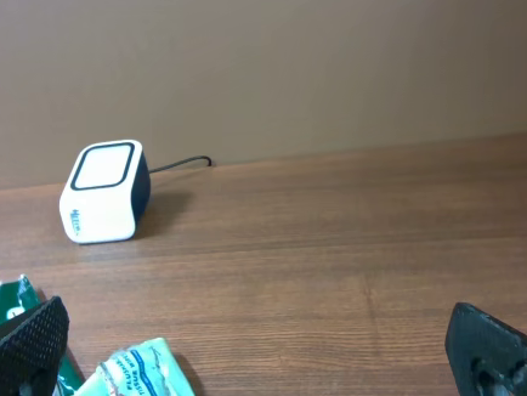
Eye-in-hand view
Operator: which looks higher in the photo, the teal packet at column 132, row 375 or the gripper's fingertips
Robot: The gripper's fingertips.
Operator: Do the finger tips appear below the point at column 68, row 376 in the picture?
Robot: No.
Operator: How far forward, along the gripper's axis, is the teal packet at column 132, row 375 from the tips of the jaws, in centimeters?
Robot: Around 10.3 centimeters.
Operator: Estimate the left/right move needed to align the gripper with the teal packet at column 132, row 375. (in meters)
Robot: Left: 0.080 meters.
